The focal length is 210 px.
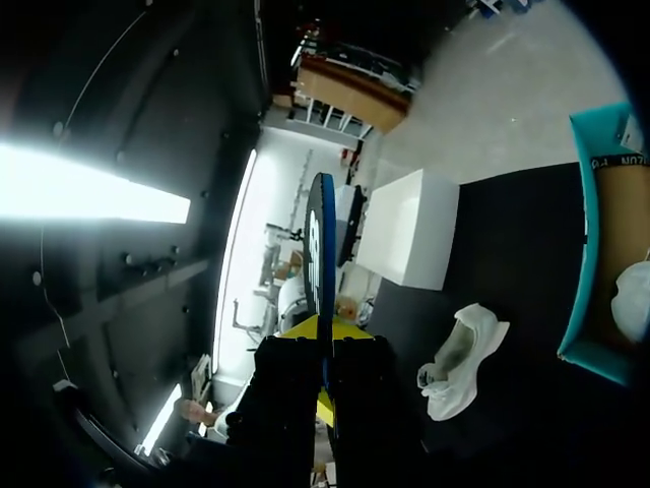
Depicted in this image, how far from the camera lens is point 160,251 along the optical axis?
2.976 metres

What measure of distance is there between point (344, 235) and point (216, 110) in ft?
12.948

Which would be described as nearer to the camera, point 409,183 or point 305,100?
point 409,183

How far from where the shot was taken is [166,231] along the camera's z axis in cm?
304.7

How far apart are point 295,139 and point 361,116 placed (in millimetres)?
2092

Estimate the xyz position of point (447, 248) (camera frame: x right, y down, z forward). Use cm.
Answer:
(32.8, 2.4, 51.9)

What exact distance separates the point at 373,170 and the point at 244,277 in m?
3.750

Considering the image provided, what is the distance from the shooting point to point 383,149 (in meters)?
3.517

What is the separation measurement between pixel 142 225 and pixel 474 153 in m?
4.055

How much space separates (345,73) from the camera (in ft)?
8.151

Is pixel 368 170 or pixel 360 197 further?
pixel 368 170

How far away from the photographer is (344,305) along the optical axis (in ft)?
9.872

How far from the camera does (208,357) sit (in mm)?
4236

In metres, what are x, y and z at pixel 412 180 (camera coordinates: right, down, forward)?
(0.236, -0.163, 0.542)

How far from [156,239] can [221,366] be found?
13.860 feet

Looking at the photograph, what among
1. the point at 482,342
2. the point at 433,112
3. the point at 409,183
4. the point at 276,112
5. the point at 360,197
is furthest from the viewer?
the point at 276,112

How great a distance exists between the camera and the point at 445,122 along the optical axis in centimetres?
176.5

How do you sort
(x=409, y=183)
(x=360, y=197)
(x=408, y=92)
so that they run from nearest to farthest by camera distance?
(x=409, y=183) < (x=360, y=197) < (x=408, y=92)

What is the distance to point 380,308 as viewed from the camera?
2.777 feet

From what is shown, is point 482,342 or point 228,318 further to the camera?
point 228,318

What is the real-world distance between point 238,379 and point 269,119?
718.1 centimetres

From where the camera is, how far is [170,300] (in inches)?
140.94

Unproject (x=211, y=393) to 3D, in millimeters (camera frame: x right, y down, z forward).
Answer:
(-3376, 4530, 4443)
